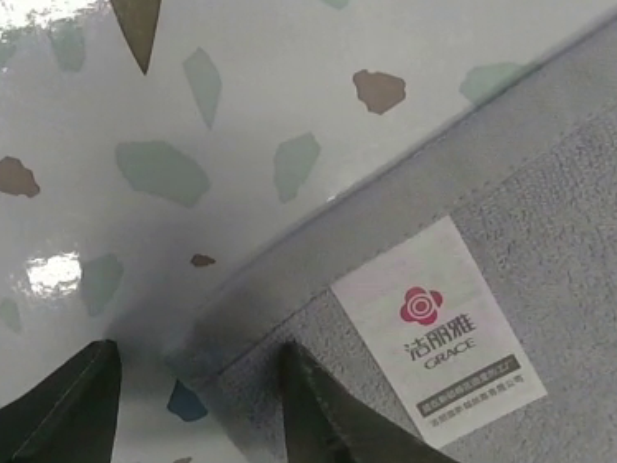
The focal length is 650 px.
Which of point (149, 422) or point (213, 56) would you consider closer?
point (213, 56)

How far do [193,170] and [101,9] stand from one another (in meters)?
0.037

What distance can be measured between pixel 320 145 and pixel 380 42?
0.024 meters

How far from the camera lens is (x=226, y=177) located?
0.136 m

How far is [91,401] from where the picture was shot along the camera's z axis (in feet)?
0.353

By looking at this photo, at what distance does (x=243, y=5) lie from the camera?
0.412 feet

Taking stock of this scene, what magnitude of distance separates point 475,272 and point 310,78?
58 mm

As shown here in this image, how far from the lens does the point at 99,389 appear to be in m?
0.116

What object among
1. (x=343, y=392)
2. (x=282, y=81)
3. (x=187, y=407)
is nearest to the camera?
(x=343, y=392)

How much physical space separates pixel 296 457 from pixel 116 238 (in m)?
0.060

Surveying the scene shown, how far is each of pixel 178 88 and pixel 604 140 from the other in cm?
9.1

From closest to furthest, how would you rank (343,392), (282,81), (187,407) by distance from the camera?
(343,392), (282,81), (187,407)

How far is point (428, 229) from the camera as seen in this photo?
146mm

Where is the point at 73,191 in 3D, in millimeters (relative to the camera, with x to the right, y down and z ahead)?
(-50, -9, 133)

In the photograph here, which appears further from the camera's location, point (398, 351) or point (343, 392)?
point (398, 351)

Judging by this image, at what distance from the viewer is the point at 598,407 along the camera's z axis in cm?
16.7

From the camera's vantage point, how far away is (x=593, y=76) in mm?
139

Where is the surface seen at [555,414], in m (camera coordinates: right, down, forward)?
(0.061, 0.046, 0.166)

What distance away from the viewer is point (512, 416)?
16.5 cm

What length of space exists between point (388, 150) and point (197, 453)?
0.088 m

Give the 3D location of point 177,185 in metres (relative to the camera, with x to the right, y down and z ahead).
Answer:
(-0.028, -0.010, 0.135)

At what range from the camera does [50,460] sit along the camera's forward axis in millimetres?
82
